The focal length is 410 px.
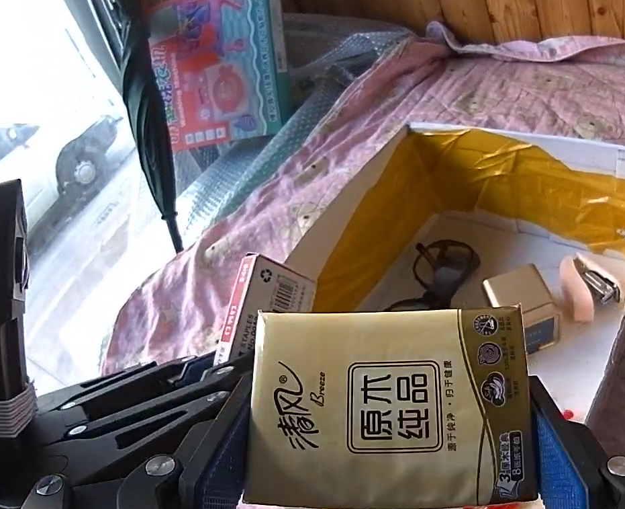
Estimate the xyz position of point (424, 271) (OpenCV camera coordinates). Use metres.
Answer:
(0.104, 0.016, 0.374)

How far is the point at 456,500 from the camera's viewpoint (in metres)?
0.08

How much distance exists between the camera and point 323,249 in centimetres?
32.5

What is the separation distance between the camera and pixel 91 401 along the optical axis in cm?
14.8

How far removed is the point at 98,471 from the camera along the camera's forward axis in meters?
0.08

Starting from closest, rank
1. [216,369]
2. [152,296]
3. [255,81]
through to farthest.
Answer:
[216,369] < [152,296] < [255,81]

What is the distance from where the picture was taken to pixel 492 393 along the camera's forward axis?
88mm

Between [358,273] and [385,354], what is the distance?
261mm

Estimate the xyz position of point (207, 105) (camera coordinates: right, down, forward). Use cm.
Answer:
(-21.0, -28.4, 74.9)

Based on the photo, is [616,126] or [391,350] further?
[616,126]

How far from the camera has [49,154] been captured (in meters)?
3.75

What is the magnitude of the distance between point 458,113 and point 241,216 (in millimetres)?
339

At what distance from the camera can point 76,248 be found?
3431 mm

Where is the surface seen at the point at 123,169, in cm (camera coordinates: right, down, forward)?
(-203.7, -90.2, 402.9)

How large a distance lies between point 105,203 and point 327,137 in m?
3.79

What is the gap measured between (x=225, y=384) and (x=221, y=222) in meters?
0.47

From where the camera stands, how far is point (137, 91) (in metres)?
0.65

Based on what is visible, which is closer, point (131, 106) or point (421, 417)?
point (421, 417)

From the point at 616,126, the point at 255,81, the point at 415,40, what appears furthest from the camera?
the point at 255,81

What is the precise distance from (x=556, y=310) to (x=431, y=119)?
0.36 meters

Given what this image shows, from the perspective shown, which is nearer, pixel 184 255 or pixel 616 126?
pixel 616 126

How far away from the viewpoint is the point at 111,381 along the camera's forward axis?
16.6cm

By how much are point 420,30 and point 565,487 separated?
817 millimetres
